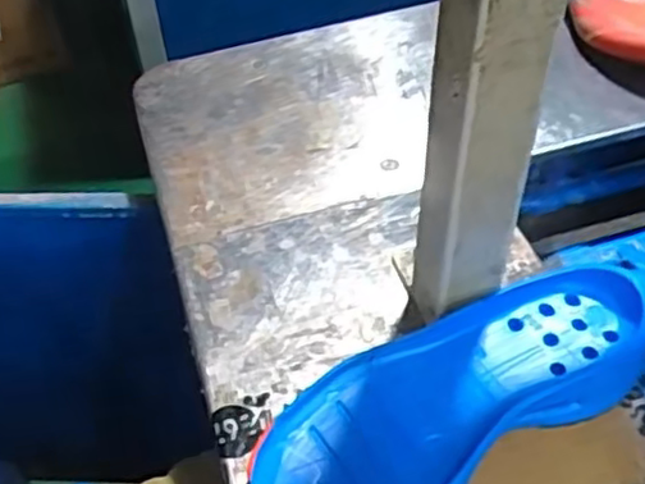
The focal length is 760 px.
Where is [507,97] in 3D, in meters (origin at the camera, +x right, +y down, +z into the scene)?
(0.084, -0.066, 0.356)

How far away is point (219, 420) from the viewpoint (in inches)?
17.72

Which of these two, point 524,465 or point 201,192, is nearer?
point 524,465

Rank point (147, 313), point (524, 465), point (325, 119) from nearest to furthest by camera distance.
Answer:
point (524, 465), point (325, 119), point (147, 313)

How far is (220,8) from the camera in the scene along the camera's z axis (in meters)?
1.68

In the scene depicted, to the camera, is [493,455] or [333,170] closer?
[493,455]

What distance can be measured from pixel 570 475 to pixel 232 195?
303 mm

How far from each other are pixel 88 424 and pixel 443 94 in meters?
0.81

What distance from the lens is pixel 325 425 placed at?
1.351ft

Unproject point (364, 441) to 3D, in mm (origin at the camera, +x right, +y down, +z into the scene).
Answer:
(21, 105, 409)

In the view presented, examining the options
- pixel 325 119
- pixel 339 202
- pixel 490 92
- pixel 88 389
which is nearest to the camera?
pixel 490 92

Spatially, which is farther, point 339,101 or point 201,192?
point 339,101

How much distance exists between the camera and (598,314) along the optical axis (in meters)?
0.46

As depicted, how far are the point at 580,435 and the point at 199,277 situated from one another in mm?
257

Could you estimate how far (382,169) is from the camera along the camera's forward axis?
0.60m

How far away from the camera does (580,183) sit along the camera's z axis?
2.110ft

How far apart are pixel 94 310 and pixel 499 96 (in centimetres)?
60.9

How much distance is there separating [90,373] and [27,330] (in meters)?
0.11

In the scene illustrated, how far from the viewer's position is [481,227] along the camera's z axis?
0.42 m

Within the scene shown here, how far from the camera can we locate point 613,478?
0.42 m

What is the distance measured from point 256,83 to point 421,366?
1.114 feet

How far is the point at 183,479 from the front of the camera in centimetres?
51.9

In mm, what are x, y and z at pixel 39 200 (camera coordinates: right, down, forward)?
(-261, -38, 679)
